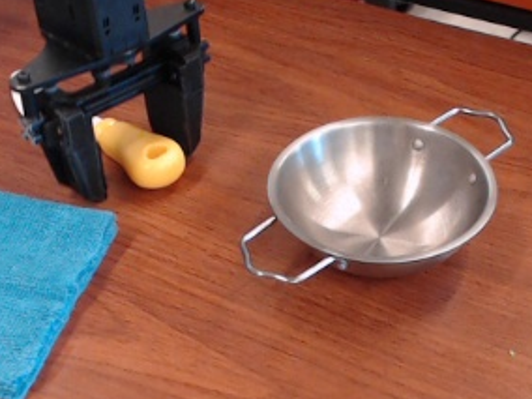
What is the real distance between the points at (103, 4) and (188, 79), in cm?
6.2
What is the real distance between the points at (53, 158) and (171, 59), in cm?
7.0
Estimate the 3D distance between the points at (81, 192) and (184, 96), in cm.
6.6
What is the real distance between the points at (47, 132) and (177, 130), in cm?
7.5
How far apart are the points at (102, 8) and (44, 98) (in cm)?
4.5
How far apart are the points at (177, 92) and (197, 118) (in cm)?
1.7
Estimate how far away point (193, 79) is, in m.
0.523
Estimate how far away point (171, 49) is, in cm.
52.1
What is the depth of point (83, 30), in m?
0.481
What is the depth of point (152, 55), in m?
0.523
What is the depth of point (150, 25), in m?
0.506
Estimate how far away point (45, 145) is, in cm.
50.8
